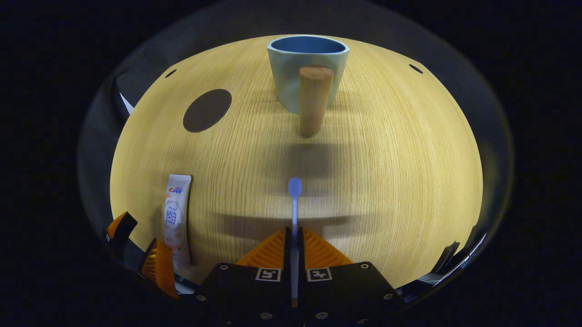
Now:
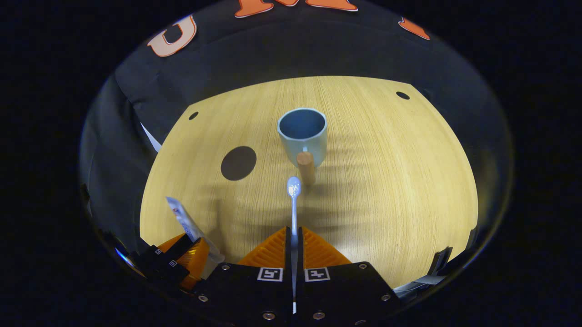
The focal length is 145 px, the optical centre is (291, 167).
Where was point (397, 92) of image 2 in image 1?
[410, 65]
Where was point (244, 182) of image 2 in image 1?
[209, 134]
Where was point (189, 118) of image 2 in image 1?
[166, 76]
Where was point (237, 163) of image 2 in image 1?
[204, 109]
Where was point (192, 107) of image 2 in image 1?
[172, 67]
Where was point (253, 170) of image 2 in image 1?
[225, 115]
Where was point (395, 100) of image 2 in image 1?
[408, 70]
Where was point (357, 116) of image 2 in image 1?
[369, 70]
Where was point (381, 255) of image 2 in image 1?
[400, 249]
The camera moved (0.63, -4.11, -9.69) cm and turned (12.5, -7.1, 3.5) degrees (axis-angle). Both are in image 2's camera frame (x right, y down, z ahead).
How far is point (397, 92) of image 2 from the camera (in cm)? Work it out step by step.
In image 1: (410, 65)
Lens distortion: too large to triangulate
Depth by eye ≈ 35.5 cm
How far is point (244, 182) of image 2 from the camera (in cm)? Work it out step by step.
In image 1: (209, 134)
Lens distortion: too large to triangulate
Depth by eye ≈ 28.6 cm
